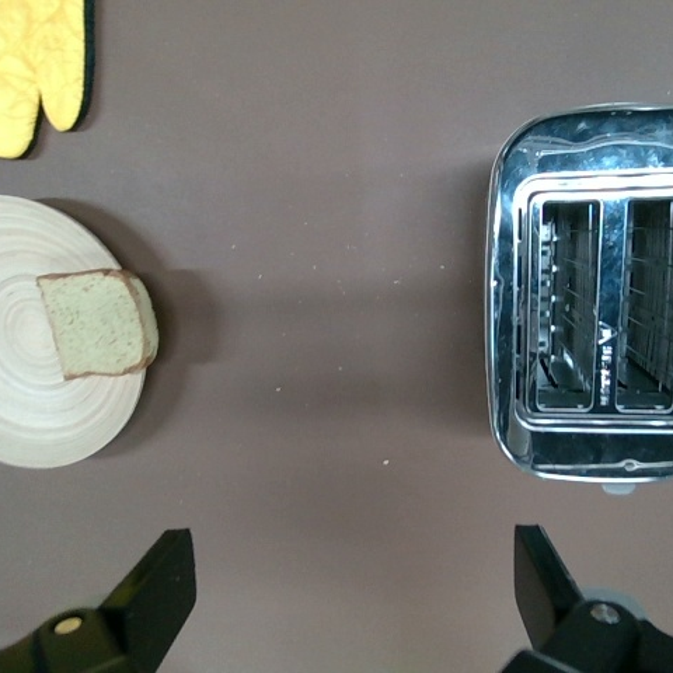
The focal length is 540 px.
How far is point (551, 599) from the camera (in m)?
0.114
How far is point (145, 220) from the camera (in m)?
0.578
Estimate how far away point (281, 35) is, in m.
0.518
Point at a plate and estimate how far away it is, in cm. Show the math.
Position in the image: (9, 405)
Endpoints: (41, 205), (41, 467)
Apparent span = 467 − 205 = 262 px
Actual span ≈ 29.8 cm
Depth = focal length × actual span ÷ apparent span = 540 × 29.8 ÷ 262 = 61.4 cm
